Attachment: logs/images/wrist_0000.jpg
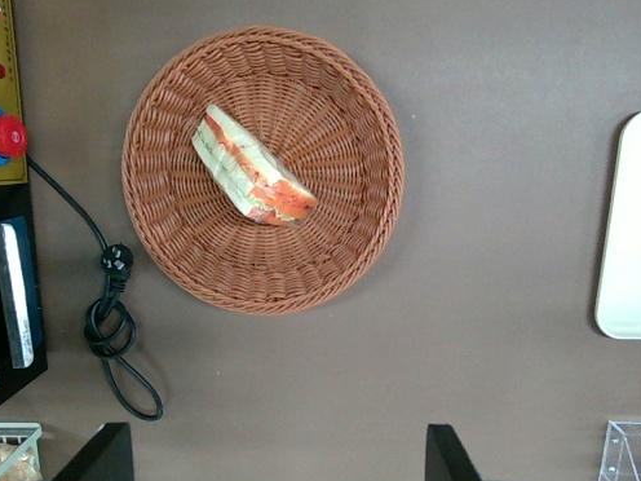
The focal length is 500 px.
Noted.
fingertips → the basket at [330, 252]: 41.8 cm
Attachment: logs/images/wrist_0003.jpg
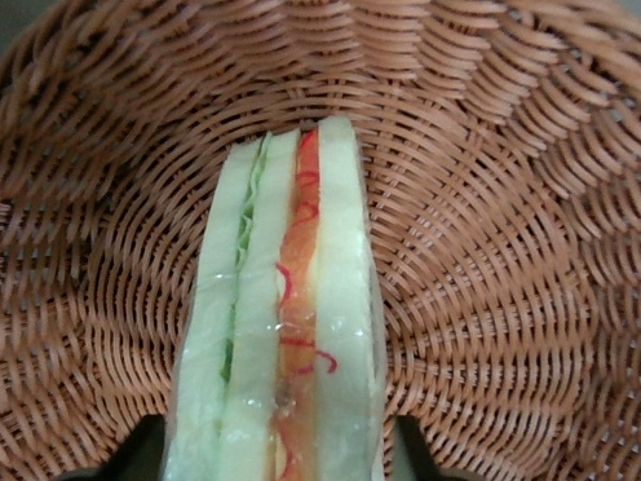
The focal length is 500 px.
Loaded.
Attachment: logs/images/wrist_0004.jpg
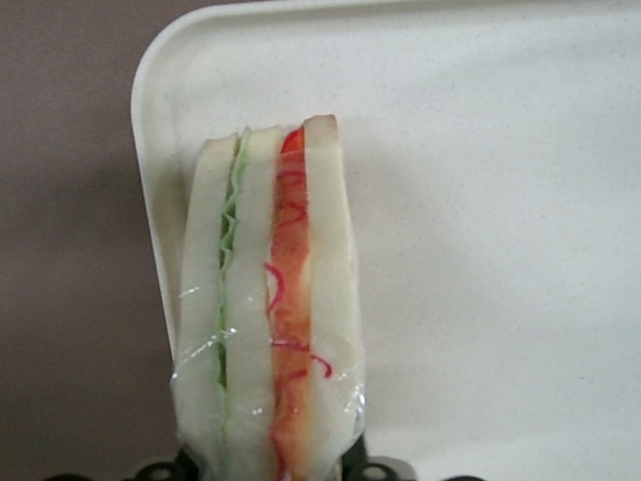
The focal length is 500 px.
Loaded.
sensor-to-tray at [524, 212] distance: 18.5 cm
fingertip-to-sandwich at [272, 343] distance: 4.8 cm
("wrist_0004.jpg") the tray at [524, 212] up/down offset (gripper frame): 7.0 cm up
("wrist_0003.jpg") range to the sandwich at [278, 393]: 12.4 cm
